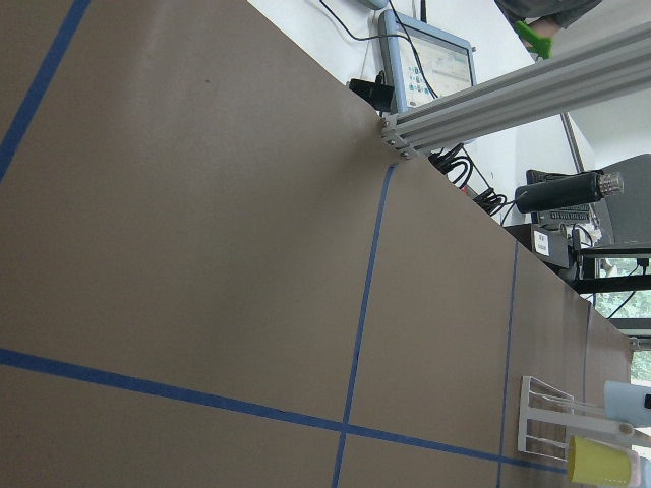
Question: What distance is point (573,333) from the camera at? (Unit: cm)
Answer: 108.9 cm

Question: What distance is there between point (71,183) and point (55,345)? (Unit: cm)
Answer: 12.1 cm

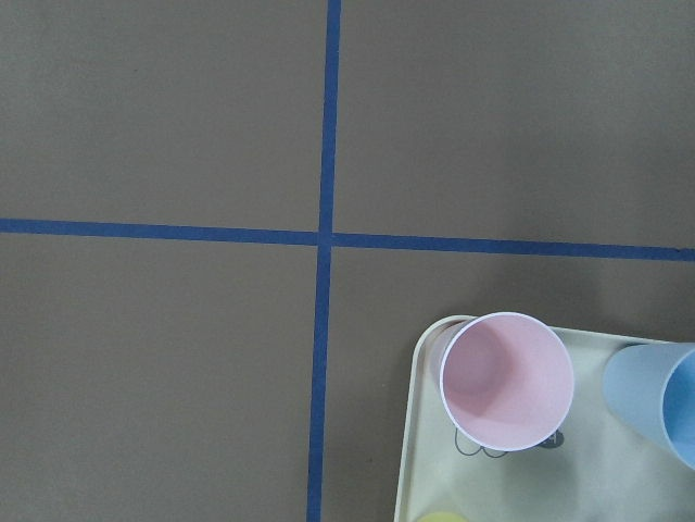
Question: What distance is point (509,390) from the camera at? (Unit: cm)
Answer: 34.6 cm

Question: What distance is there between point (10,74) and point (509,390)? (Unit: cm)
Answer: 42.2 cm

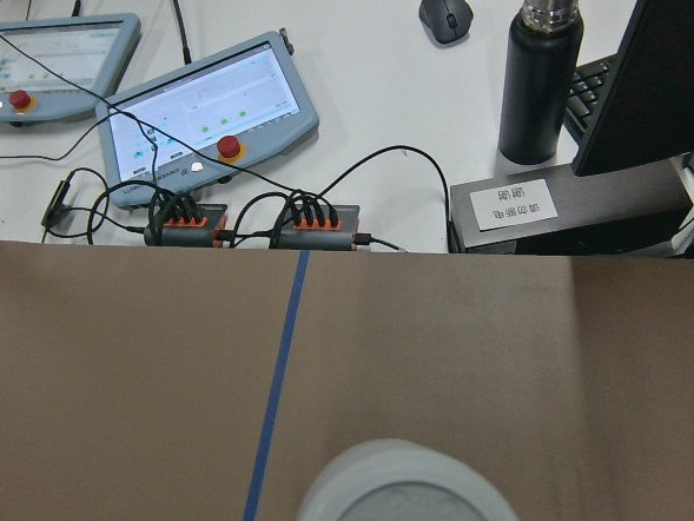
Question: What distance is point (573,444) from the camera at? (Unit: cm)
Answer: 41.7 cm

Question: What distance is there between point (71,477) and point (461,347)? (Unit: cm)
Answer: 35.7 cm

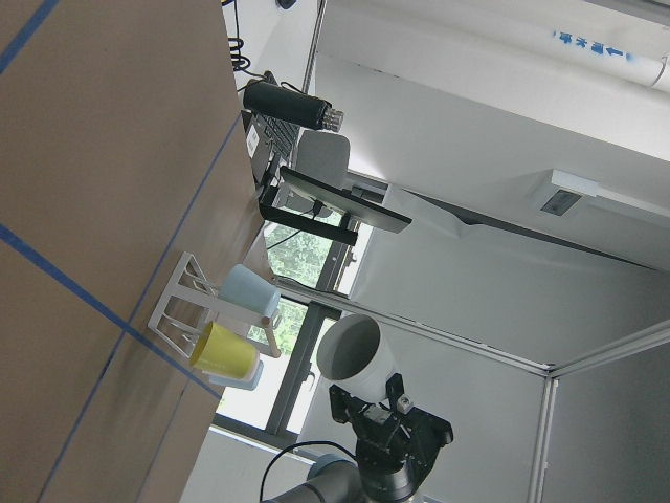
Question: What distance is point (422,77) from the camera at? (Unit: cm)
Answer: 234.2 cm

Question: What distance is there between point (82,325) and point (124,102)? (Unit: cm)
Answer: 25.6 cm

